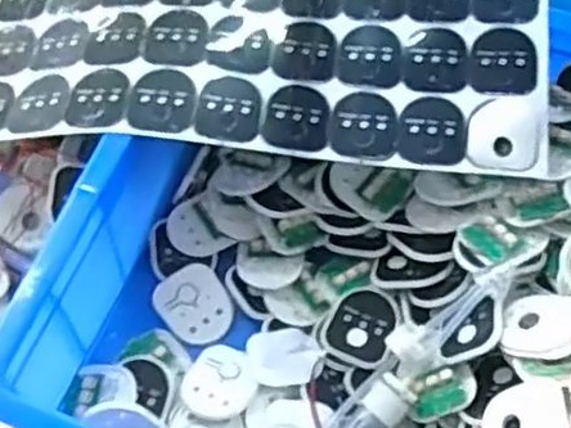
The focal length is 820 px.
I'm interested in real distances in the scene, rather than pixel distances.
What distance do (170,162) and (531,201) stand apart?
0.268 m

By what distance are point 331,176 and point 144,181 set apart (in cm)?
13.8

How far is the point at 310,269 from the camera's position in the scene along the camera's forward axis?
2.026ft

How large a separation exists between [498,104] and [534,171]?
0.052 m

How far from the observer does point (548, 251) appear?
1.837 feet

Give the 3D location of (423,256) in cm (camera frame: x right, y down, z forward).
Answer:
(10.0, 3.1, 59.1)

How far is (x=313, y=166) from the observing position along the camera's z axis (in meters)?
0.622

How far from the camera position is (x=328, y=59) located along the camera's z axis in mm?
595

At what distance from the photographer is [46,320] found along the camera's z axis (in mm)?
507

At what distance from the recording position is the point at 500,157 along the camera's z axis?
21.48 inches

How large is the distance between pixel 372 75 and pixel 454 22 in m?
0.074

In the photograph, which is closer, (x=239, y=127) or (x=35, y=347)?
(x=35, y=347)

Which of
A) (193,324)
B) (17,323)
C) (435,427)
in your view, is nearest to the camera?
(17,323)

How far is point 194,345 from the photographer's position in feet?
1.968

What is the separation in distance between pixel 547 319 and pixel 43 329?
31.9 cm

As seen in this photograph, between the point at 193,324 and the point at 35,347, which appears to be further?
the point at 193,324

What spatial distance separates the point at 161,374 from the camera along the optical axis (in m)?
0.576

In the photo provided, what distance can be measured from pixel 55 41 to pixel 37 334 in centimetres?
23.9

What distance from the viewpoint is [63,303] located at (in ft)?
1.732

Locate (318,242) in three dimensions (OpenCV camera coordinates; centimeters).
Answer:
(2.5, 2.1, 61.9)

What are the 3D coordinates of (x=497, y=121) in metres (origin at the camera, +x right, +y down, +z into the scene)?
(0.143, -0.062, 0.558)

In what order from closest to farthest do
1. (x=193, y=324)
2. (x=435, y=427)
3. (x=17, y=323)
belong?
(x=17, y=323), (x=435, y=427), (x=193, y=324)

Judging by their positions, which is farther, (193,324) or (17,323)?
(193,324)
